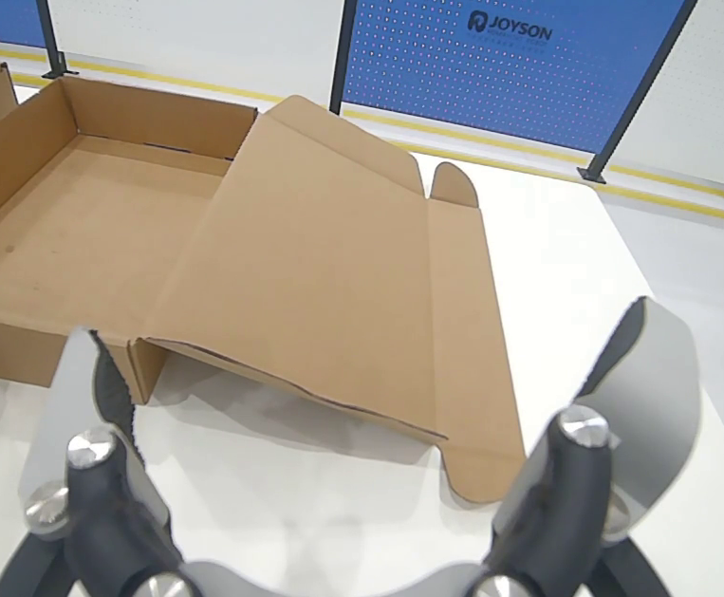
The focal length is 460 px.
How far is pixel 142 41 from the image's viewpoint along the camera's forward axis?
223.2 cm

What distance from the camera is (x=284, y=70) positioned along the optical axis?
7.566 feet

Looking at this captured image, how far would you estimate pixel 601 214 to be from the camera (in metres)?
0.57

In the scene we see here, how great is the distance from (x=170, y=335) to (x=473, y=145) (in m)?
2.41

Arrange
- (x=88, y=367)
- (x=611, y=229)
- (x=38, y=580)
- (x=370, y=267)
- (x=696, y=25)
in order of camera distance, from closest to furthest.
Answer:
(x=38, y=580), (x=88, y=367), (x=370, y=267), (x=611, y=229), (x=696, y=25)

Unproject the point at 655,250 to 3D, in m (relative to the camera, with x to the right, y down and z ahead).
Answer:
(1.277, -0.209, 2.004)

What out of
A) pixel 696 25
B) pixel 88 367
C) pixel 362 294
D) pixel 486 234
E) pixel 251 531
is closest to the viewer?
pixel 88 367

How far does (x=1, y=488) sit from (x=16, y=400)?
5.9cm

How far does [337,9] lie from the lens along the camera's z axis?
2096mm

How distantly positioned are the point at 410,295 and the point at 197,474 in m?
0.21

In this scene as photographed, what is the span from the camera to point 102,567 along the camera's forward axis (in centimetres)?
6.4

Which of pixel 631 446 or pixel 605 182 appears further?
pixel 605 182

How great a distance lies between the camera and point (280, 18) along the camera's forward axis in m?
2.13

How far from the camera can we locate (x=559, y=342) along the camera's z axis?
404mm

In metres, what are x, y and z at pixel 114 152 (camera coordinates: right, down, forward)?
(-0.269, -0.159, 0.480)

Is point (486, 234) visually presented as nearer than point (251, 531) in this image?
No

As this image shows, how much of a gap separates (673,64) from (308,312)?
2567 mm

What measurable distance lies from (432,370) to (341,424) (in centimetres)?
7.9

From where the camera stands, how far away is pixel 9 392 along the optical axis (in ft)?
0.91

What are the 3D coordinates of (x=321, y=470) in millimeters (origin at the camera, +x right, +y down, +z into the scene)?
(-25, 109, 284)

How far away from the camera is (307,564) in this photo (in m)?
0.24

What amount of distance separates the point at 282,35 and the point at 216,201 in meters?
2.21

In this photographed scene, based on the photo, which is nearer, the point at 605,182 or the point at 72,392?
the point at 72,392
